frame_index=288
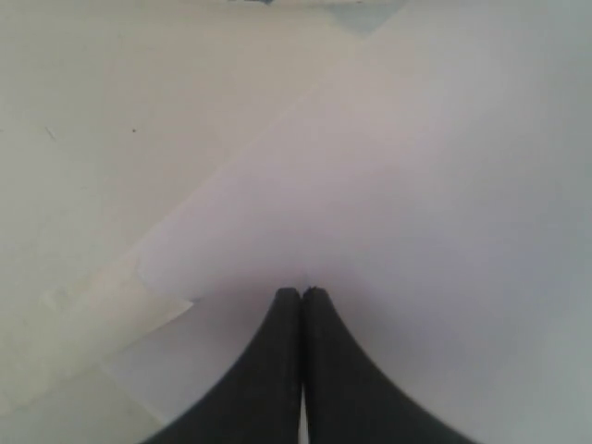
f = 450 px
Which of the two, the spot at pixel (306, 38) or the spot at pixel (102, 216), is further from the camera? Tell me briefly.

The spot at pixel (306, 38) lies farther out.

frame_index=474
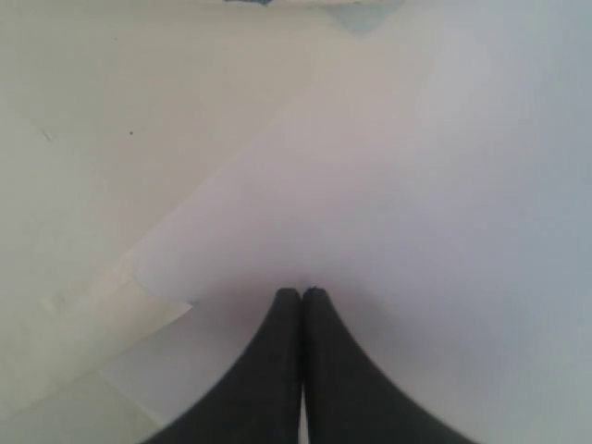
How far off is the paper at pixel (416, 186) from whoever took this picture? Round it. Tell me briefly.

Close to 16 cm.

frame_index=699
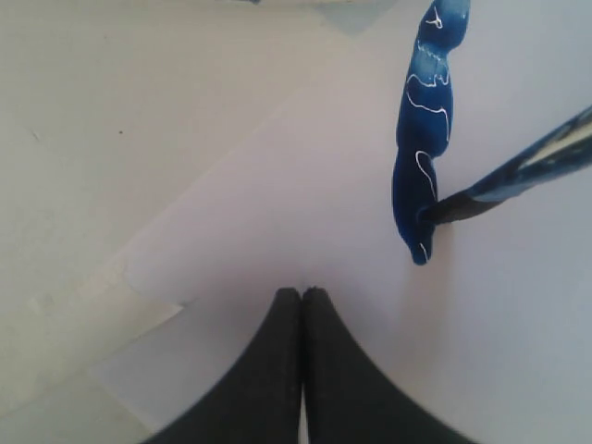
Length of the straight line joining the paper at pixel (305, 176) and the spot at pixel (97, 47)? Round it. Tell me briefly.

Roughly 7 cm.

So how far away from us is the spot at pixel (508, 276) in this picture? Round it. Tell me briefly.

17 cm from the camera.

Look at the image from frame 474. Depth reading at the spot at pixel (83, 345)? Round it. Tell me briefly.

Maybe 11 cm.

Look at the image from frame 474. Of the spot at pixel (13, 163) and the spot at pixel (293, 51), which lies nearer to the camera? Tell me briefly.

I'd say the spot at pixel (13, 163).

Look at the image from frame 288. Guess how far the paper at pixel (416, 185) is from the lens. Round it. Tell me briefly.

It's 16 cm away.

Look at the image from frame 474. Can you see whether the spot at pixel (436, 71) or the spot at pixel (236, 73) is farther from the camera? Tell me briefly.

Looks like the spot at pixel (436, 71).

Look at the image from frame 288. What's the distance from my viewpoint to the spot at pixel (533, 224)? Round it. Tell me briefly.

17 cm or so.

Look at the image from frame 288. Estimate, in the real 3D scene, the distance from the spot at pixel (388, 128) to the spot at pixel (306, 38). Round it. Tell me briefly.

4 cm

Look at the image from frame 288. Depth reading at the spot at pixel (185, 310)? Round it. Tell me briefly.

12 cm, roughly.

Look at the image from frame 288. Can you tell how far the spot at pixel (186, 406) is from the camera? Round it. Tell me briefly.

I'd estimate 12 cm.

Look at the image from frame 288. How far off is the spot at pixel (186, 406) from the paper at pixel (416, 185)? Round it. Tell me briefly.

Roughly 10 cm.

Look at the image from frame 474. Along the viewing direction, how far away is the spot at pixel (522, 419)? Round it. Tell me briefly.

Depth: 15 cm.

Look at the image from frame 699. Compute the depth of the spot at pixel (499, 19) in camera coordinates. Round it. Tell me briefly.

Maybe 20 cm.

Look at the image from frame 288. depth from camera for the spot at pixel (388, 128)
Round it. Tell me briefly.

16 cm, roughly.

